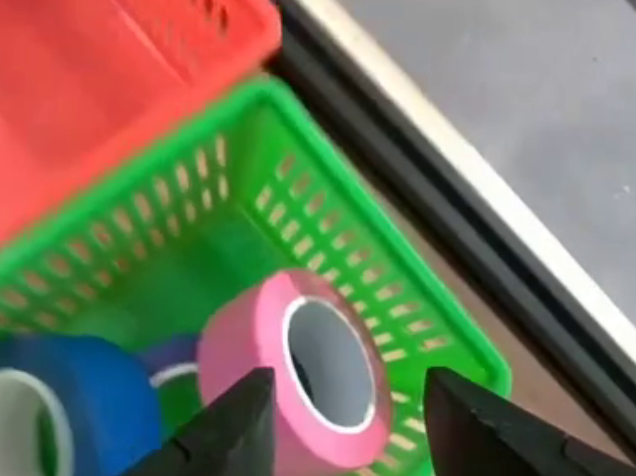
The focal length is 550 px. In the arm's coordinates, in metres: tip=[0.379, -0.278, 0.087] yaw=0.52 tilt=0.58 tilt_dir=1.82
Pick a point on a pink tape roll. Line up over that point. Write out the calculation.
Pink tape roll: pixel (305, 342)
Going straight down, the gripper lands at: (318, 392)
Gap right in the image ≈ -0.005 m
Gap up in the image ≈ 0.014 m
Image right, in the arm's axes = (cos(yaw), sin(yaw)) = (cos(0.52), sin(0.52)) = (0.868, 0.497)
Image up, in the arm's axes = (-sin(yaw), cos(yaw)) = (-0.497, 0.868)
Move = gap right × image right + gap up × image up = -0.005 × (0.868, 0.497) + 0.014 × (-0.497, 0.868) = (-0.011, 0.010) m
New position = tip + move = (0.379, -0.278) + (-0.011, 0.010) = (0.368, -0.268) m
Distance to move = √((-0.011)² + 0.010²) = 0.015 m
Lined up before the move (within 0.02 m)? 0.015 < 0.02, so yes
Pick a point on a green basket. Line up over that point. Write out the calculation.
Green basket: pixel (238, 202)
Going straight down, the gripper lands at: (318, 392)
Gap right in the image ≈ -0.023 m
Gap up in the image ≈ 0.067 m
Image right, in the arm's axes = (cos(yaw), sin(yaw)) = (cos(0.52), sin(0.52)) = (0.868, 0.497)
Image up, in the arm's axes = (-sin(yaw), cos(yaw)) = (-0.497, 0.868)
Move = gap right × image right + gap up × image up = -0.023 × (0.868, 0.497) + 0.067 × (-0.497, 0.868) = (-0.053, 0.047) m
New position = tip + move = (0.379, -0.278) + (-0.053, 0.047) = (0.326, -0.231) m
Distance to move = √((-0.053)² + 0.047²) = 0.071 m
Lined up before the move (within 0.02 m)? 0.071 ≥ 0.02, so no
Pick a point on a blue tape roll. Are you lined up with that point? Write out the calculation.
Blue tape roll: pixel (73, 377)
Going straight down, the gripper lands at: (318, 392)
Gap right in the image ≈ -0.064 m
Gap up in the image ≈ 0.003 m
Image right, in the arm's axes = (cos(yaw), sin(yaw)) = (cos(0.52), sin(0.52)) = (0.868, 0.497)
Image up, in the arm's axes = (-sin(yaw), cos(yaw)) = (-0.497, 0.868)
Move = gap right × image right + gap up × image up = -0.064 × (0.868, 0.497) + 0.003 × (-0.497, 0.868) = (-0.057, -0.029) m
New position = tip + move = (0.379, -0.278) + (-0.057, -0.029) = (0.322, -0.307) m
Distance to move = √((-0.057)² + (-0.029)²) = 0.064 m
Lined up (within 0.02 m)? 0.064 ≥ 0.02, so no
